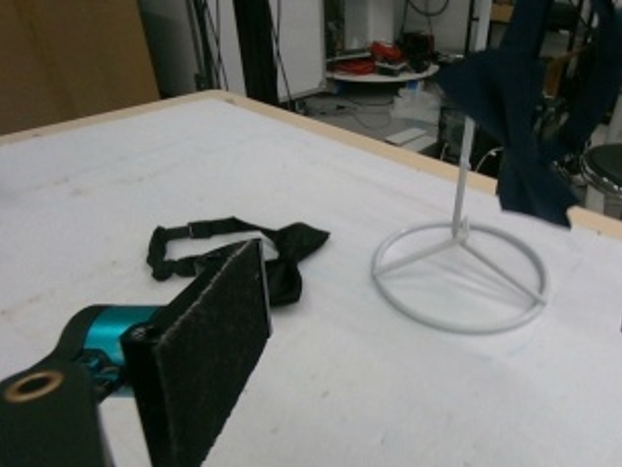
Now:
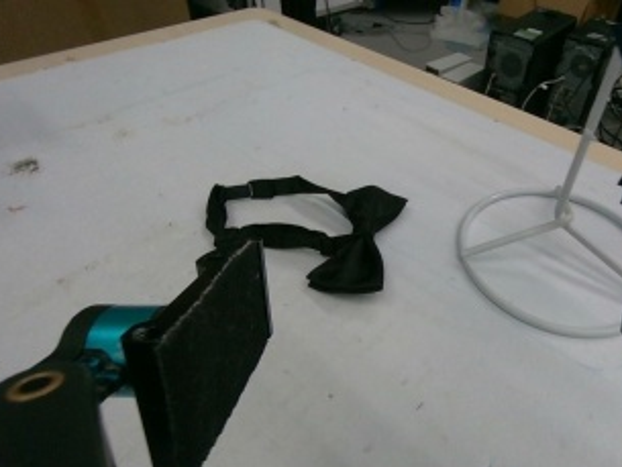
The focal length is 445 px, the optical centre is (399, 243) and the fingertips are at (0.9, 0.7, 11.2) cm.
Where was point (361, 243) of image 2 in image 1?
[283, 266]
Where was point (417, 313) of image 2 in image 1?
[330, 321]
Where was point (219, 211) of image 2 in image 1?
[159, 248]
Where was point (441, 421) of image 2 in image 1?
[343, 404]
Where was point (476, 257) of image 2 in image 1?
[387, 276]
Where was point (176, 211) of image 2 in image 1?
[120, 251]
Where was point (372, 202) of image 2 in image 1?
[297, 235]
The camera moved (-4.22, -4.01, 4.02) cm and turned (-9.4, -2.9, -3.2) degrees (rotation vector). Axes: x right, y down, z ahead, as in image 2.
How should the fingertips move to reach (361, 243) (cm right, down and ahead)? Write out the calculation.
Match in image 1: (283, 266)
Lens distortion: small
With the camera's turn undone = (283, 266) rotated by (9.4, 2.9, 3.2) degrees = (307, 187)
Shift in y = 187 - 243 = -56 px
Pixels from centre = 187 - 243 = -56 px
Depth = (focal length · move down - pixels from centre · move ahead) / shift = (445 · (-4.01) - (-56) · 4.02) / (-56) = (-1784.45 - (-225.12)) / (-56) = -1559.33 / (-56) = 27.8 cm
Right of the camera = (x - centre x) · depth / focal length = (361 - 399) · 27.8 / 445 = -2.4 cm
Down from the camera = (y - centre y) · depth / focal length = (243 - 243) · 27.8 / 445 = 0.0 cm
Offset = (right, down, depth) - fingertips = (-2.4, 0.0, 27.8) - (0.9, 0.7, 11.2) = (-3.3, -0.7, 16.6) cm
Would closing now pinch that exact spot? no
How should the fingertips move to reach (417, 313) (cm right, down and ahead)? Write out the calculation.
Match in image 1: (330, 321)
Lens distortion: small
With the camera's turn undone = (330, 321) rotated by (9.4, 2.9, 3.2) degrees = (352, 244)
Shift in y = 244 - 313 = -69 px
Pixels from centre = 244 - 243 = 1 px
Depth = (focal length · move down - pixels from centre · move ahead) / shift = (445 · (-4.01) - 1 · 4.02) / (-69) = (-1784.45 - 4.02) / (-69) = -1788.47 / (-69) = 25.9 cm
Right of the camera = (x - centre x) · depth / focal length = (417 - 399) · 25.9 / 445 = 1.0 cm
Down from the camera = (y - centre y) · depth / focal length = (313 - 243) · 25.9 / 445 = 4.1 cm
Offset = (right, down, depth) - fingertips = (1.0, 4.1, 25.9) - (0.9, 0.7, 11.2) = (0.1, 3.4, 14.7) cm
Would closing now pinch that exact spot? no
